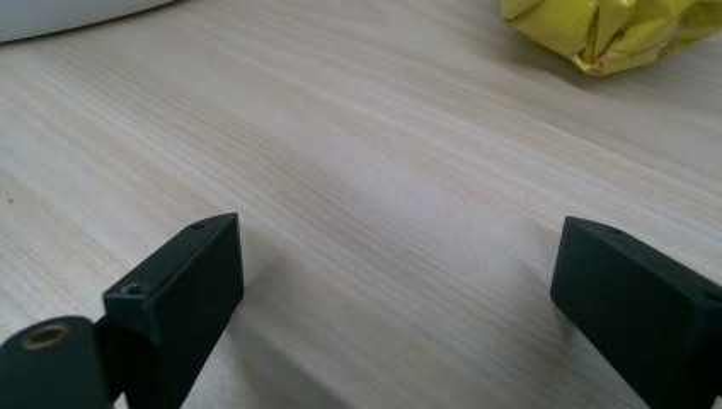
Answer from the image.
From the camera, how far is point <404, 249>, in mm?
108 mm
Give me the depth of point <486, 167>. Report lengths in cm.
12.1 cm
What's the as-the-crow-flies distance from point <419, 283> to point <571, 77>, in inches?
4.1 in
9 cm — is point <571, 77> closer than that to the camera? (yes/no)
no
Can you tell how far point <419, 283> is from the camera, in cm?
10.3 cm
